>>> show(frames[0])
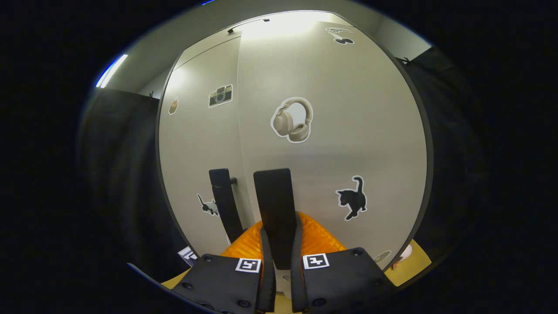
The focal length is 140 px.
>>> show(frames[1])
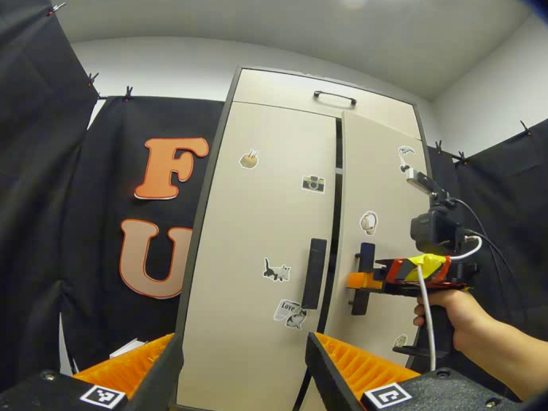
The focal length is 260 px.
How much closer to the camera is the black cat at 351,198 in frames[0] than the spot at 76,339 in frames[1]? 46.9 centimetres
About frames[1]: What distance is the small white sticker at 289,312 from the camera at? 44.5 centimetres
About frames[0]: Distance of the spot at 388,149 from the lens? 13.4 centimetres
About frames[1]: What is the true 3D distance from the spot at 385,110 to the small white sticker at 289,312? 63.9 centimetres
